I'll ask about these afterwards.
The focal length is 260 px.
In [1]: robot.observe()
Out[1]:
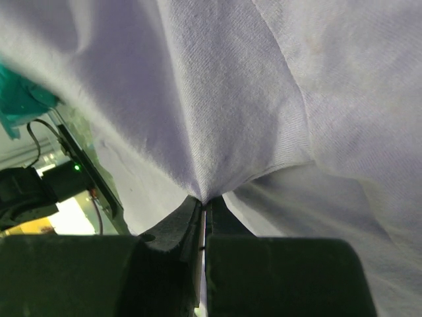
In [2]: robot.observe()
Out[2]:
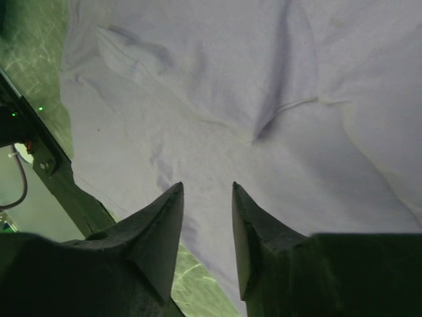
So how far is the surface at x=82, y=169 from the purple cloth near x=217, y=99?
29.6 cm

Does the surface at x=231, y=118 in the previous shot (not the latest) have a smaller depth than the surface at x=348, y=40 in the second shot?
Yes

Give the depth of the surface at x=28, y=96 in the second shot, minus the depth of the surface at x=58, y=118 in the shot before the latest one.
-9.0 cm

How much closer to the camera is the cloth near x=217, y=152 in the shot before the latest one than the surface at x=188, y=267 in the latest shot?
22.8 cm

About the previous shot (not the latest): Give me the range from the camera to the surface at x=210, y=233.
8.0 cm

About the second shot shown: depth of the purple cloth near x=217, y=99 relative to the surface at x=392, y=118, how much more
3.8 cm

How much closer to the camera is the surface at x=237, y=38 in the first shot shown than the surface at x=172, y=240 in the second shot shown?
2.4 cm

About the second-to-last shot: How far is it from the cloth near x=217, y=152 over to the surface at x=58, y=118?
49.3 cm

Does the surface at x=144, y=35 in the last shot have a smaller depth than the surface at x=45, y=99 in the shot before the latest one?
Yes

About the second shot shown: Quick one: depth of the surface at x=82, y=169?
39.5 cm

